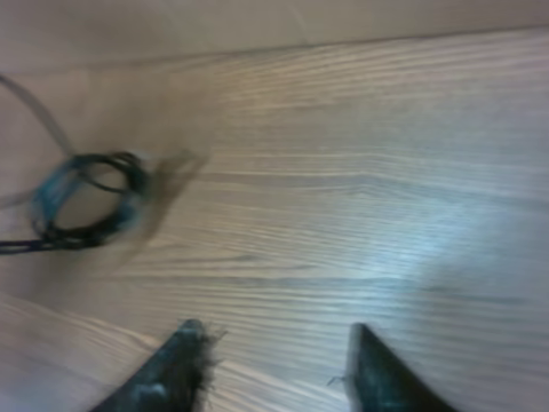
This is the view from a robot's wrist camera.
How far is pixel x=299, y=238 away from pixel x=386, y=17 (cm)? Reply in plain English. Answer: A straight line from pixel x=299, y=238 to pixel x=386, y=17 would be 24.6 cm long.
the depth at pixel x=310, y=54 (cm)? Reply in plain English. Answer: Pixel x=310, y=54 sits 44.1 cm from the camera.
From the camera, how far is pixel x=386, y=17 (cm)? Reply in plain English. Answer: Looking through the camera, pixel x=386, y=17 is about 37.1 cm away.
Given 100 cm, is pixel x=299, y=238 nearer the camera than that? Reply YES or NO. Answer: YES
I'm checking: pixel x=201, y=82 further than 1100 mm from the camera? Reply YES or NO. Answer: NO
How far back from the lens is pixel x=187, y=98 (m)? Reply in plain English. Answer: Pixel x=187, y=98 appears at a camera distance of 0.506 m.
